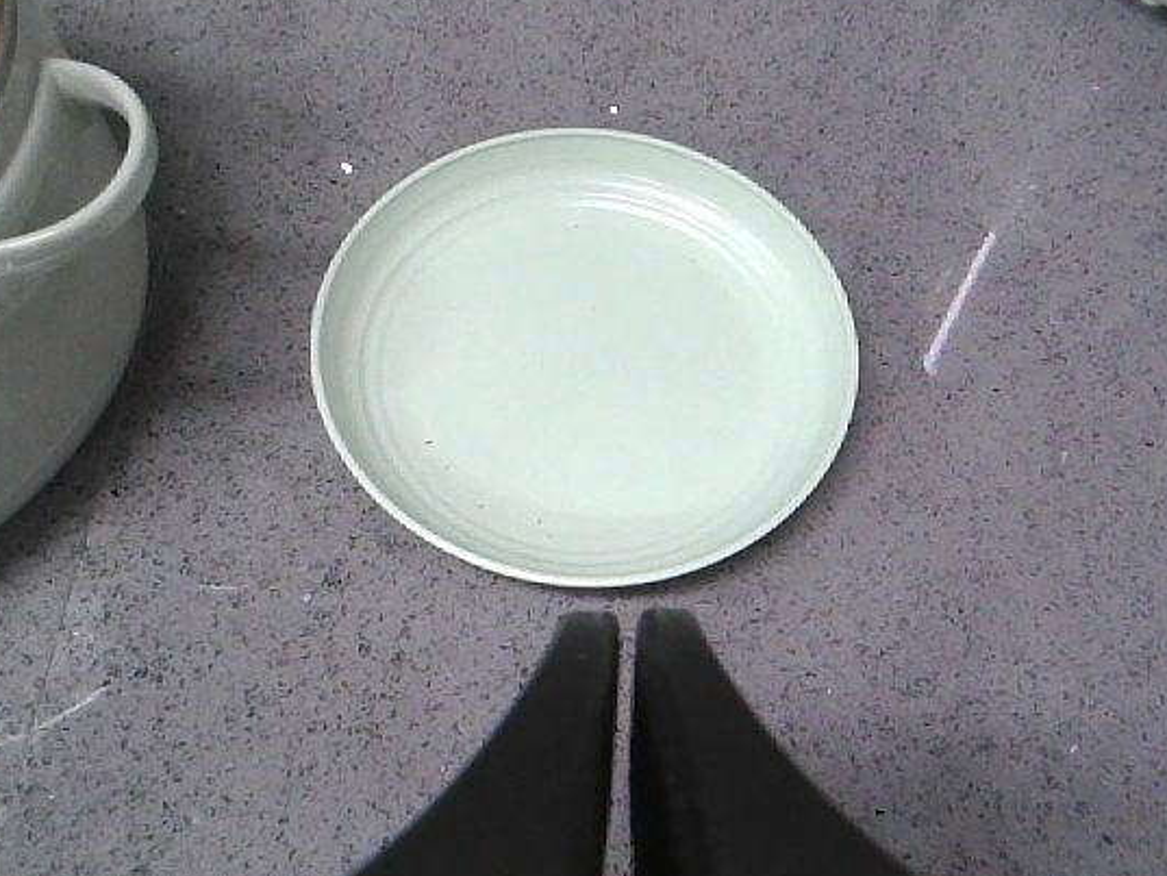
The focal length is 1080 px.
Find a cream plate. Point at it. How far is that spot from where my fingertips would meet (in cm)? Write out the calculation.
Where the fingertips would meet: pixel (631, 695), depth ≈ 12.0 cm
Cream plate: pixel (583, 346), depth ≈ 41.3 cm
Forward = object depth - fingertip depth = 41.3 - 12.0 = 29.3 cm
Right of the fingertips ≈ -1.8 cm
Down from the fingertips ≈ -6.0 cm
Distance = √(forward² + right² + down²) = √(29.3² + (-1.8)² + (-6.0)²) = 30.0 cm
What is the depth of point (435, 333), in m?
0.409
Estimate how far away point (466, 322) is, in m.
0.413
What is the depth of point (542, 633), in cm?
36.3
